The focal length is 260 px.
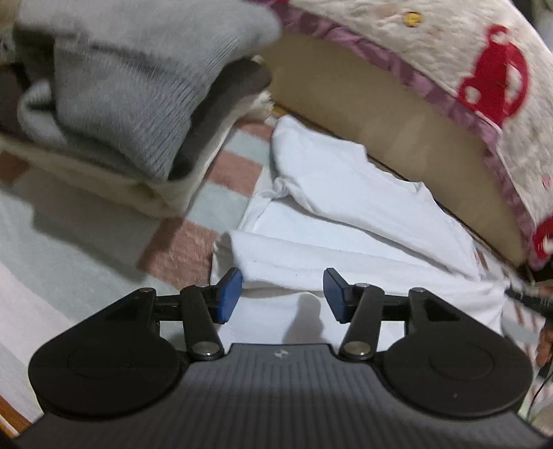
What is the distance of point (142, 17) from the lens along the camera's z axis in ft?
0.361

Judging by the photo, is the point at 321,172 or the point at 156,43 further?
the point at 321,172

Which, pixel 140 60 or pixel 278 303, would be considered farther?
pixel 278 303

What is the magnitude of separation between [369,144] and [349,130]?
0.055 metres

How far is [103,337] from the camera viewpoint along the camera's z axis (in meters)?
0.055

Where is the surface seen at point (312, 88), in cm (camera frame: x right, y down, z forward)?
(6.7, -26.3, 48.3)

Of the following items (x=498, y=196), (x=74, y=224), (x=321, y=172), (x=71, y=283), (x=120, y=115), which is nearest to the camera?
(x=120, y=115)

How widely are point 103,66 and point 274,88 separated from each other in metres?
0.448

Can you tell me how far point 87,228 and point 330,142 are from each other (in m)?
0.396

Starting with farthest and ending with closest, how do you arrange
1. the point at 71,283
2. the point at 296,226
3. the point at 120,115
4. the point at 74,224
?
the point at 296,226, the point at 74,224, the point at 71,283, the point at 120,115

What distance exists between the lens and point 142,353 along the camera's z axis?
53 millimetres

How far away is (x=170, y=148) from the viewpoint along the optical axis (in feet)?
0.405

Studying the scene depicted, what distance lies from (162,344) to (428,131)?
1.955ft

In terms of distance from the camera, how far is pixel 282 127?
15.34 inches

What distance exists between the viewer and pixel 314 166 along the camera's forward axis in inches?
13.98

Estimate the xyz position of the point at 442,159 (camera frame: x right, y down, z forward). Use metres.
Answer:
(0.381, -0.136, 0.510)

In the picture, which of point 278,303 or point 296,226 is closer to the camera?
point 278,303

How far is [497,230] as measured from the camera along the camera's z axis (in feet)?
1.921

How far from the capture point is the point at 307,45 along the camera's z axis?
16.67 inches

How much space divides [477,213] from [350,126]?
448mm

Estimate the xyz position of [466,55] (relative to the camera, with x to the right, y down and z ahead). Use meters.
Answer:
(0.380, -0.327, 0.343)

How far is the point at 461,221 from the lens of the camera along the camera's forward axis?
0.600 m

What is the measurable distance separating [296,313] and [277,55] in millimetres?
471
